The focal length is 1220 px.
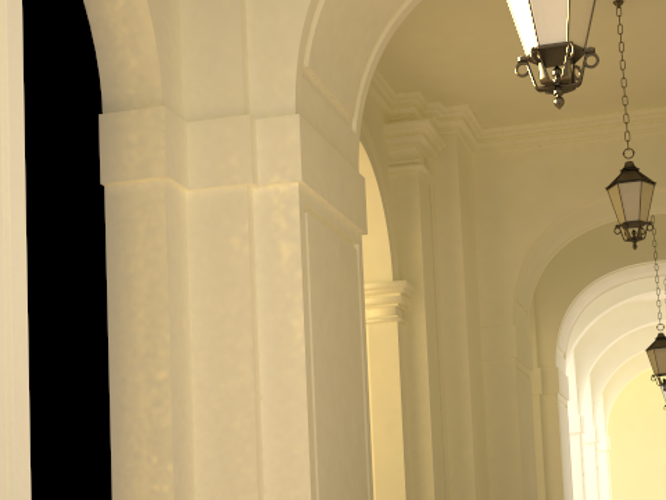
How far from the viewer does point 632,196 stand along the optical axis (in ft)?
38.9

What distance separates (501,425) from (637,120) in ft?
14.1

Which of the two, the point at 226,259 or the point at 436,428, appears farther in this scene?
the point at 436,428

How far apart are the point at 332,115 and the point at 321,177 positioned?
0.66m

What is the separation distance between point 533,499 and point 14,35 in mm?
12690

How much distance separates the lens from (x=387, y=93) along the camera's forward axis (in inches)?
577

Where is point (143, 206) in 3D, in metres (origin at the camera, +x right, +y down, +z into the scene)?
(-1.13, -0.25, 7.53)

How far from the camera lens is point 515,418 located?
50.6 ft

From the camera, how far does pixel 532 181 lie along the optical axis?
631 inches

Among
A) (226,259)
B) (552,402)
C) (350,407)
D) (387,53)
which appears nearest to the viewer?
(226,259)

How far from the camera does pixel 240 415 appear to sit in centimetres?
738

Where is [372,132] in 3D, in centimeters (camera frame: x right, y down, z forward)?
(46, -131, 1414)

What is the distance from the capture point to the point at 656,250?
19795 mm

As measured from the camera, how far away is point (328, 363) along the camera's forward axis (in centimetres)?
787

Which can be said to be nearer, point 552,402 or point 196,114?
point 196,114

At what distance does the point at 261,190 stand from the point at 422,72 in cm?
684

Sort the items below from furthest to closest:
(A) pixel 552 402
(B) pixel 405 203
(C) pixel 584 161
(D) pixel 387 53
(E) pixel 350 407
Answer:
(A) pixel 552 402, (C) pixel 584 161, (B) pixel 405 203, (D) pixel 387 53, (E) pixel 350 407

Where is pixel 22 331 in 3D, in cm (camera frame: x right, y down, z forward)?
(-110, 30, 445)

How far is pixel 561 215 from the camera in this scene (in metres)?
15.8

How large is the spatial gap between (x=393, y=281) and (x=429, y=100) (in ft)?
8.25

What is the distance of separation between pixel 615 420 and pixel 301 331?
35.3 meters

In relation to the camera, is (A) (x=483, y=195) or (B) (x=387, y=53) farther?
(A) (x=483, y=195)

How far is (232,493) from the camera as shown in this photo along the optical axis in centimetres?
729
